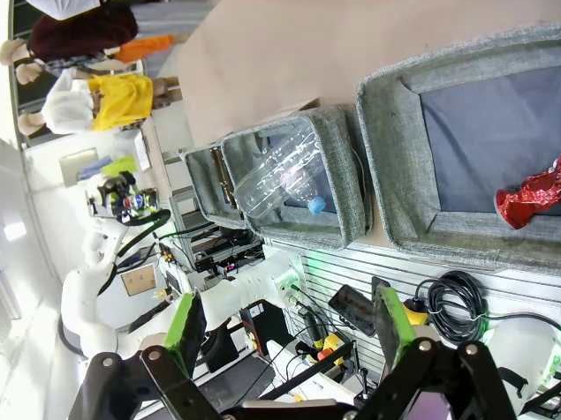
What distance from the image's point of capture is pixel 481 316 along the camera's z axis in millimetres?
495

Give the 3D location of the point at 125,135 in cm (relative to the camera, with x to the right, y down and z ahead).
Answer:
(-301.5, -146.5, 562.5)

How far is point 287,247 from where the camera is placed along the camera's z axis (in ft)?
3.546

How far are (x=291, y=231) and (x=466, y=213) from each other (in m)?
0.341

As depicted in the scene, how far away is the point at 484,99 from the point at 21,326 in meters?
3.799

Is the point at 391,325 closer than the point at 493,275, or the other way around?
the point at 391,325

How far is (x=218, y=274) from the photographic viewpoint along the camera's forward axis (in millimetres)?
2658

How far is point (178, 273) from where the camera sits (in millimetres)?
2546

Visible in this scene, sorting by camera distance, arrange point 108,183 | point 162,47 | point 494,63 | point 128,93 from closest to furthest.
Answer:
1. point 494,63
2. point 108,183
3. point 128,93
4. point 162,47

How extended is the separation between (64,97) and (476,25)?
249.8cm

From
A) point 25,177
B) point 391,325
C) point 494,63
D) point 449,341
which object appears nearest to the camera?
point 391,325

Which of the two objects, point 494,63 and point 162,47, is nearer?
point 494,63

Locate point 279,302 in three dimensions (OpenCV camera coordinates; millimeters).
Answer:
(-3, 309, 1040)

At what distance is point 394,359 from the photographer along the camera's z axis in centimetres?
10.3

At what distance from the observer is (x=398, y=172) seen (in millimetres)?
411

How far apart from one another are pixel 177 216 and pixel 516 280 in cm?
216.3

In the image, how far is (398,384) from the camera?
3.15 inches

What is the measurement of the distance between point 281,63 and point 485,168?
0.423 meters

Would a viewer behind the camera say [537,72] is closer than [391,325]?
No

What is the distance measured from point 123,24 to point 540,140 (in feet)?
6.765

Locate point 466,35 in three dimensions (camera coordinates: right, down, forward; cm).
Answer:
(21.7, -20.5, 28.8)

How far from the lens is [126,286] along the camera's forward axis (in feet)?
9.589

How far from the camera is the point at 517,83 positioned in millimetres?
258
